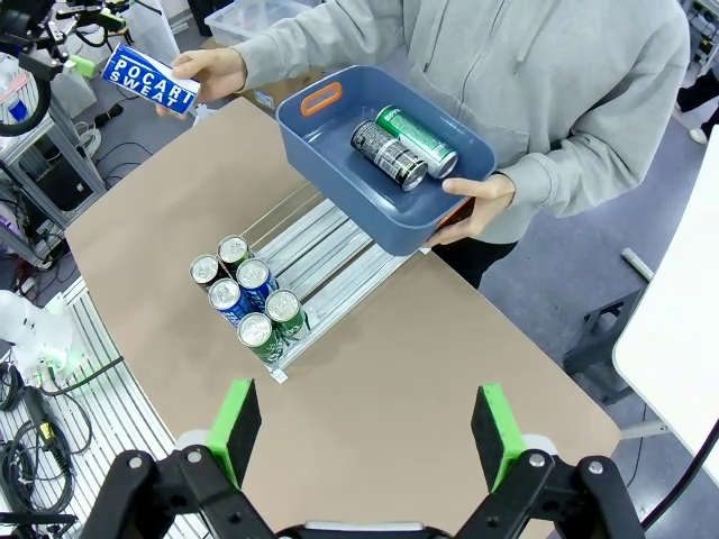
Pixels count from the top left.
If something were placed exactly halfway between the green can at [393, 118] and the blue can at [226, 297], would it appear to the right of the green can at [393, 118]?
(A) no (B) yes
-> (A) no
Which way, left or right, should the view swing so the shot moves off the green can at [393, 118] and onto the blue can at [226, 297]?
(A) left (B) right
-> (A) left
